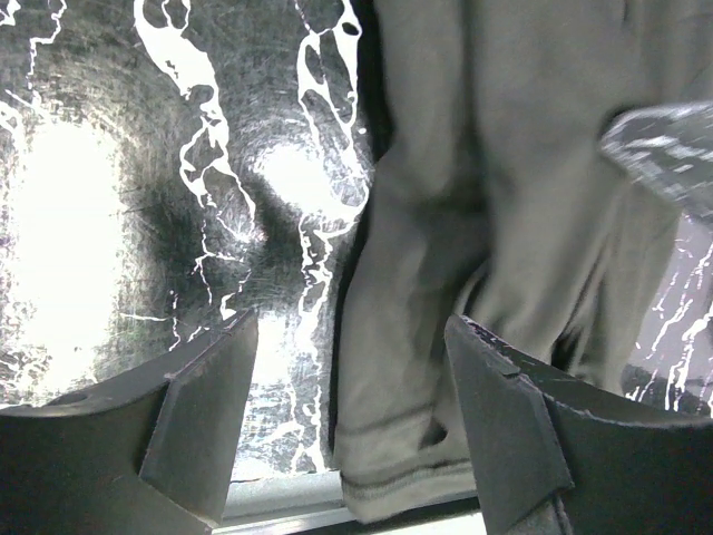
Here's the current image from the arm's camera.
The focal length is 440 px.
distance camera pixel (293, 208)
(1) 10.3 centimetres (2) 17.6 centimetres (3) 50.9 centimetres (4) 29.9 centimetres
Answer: (2)
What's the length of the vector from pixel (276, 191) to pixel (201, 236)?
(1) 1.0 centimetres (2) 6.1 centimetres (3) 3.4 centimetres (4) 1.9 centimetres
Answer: (3)
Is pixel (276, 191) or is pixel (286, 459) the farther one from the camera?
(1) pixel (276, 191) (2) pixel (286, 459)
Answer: (2)
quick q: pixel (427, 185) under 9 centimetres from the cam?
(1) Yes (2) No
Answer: (2)
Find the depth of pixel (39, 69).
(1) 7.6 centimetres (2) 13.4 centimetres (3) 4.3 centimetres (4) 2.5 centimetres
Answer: (2)
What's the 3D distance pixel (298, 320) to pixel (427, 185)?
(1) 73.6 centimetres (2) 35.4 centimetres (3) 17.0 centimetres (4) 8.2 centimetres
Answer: (4)
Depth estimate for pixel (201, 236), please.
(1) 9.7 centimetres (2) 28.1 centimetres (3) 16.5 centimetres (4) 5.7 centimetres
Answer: (3)
